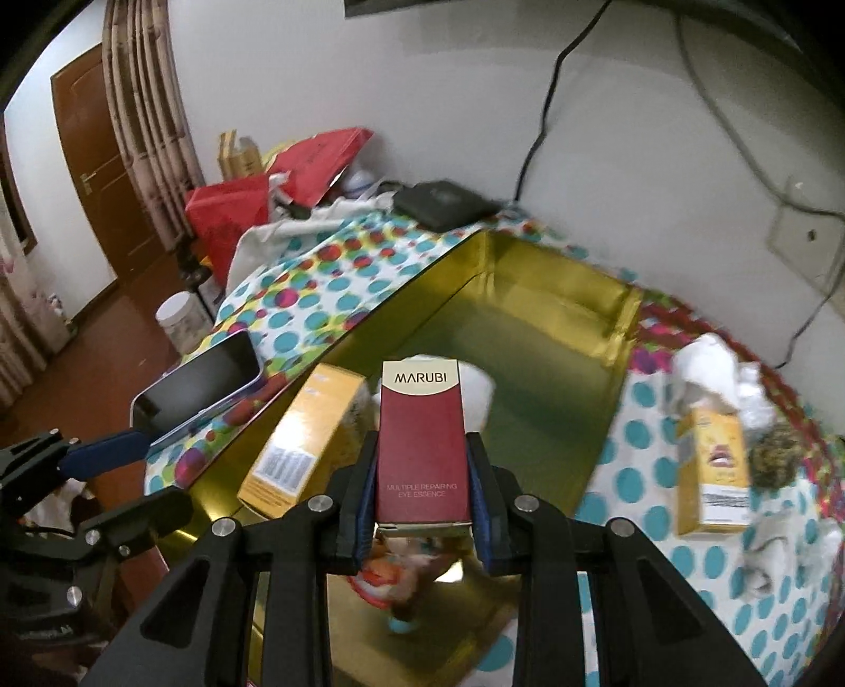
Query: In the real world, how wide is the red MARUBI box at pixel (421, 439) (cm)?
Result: Probably around 2.8 centimetres.
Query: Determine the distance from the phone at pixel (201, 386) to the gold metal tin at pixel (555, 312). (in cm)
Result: approx 31.6 centimetres
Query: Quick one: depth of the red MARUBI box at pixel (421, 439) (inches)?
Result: Close to 4.1 inches.
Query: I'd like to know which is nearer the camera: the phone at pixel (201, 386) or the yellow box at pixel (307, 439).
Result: The nearer one is the yellow box.
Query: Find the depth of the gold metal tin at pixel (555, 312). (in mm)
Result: 268 millimetres or so.
